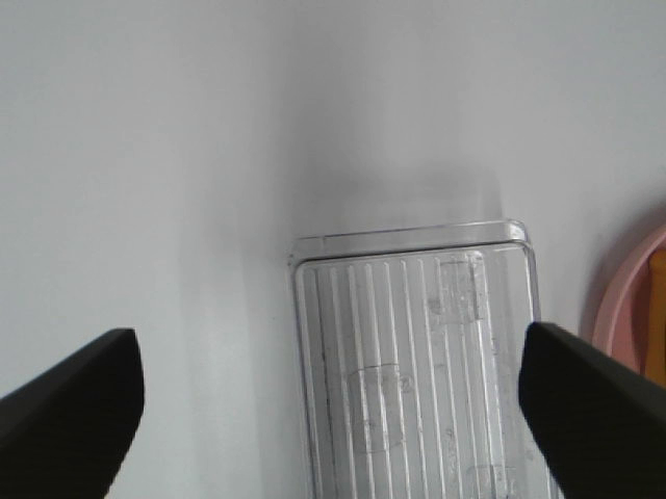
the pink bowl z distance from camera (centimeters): 33
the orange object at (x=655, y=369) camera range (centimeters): 33
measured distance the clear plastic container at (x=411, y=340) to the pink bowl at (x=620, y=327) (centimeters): 14
